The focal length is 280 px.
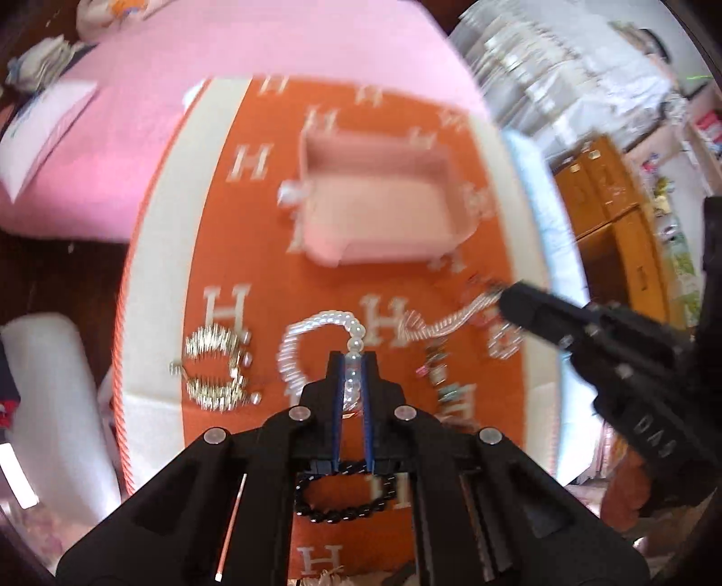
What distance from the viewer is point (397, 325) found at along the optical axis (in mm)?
269

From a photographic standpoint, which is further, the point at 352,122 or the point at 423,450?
the point at 352,122

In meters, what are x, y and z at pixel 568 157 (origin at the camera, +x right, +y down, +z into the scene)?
(1.021, -0.606, 0.928)

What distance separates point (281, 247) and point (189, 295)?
0.102 meters

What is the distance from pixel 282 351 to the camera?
236 mm

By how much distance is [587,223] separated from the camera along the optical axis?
824 millimetres

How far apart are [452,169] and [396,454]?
308 mm

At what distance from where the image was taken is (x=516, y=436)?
0.262 meters

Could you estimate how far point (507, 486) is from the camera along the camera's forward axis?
45mm

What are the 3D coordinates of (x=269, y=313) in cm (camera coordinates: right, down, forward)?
(-7.7, 2.7, 24.3)

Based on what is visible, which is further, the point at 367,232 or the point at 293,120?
the point at 293,120

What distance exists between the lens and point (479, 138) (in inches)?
16.00

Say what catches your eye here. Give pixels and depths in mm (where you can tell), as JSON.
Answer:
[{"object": "blurred bead strand", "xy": [447, 320]}, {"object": "open pink box", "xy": [384, 203], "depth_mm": 306}, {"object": "pearl bracelet", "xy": [316, 343]}, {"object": "gold bracelet", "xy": [217, 370]}, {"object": "orange blanket", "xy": [271, 253], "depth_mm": 261}, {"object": "black bead bracelet", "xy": [343, 492]}]

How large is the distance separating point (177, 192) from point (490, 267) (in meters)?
0.385

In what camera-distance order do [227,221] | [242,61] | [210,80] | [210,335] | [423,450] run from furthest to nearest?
1. [242,61]
2. [210,80]
3. [227,221]
4. [210,335]
5. [423,450]

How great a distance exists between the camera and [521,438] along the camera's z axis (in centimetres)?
26.2

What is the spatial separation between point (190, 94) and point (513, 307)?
515 millimetres

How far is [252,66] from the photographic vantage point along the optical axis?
52.3 cm
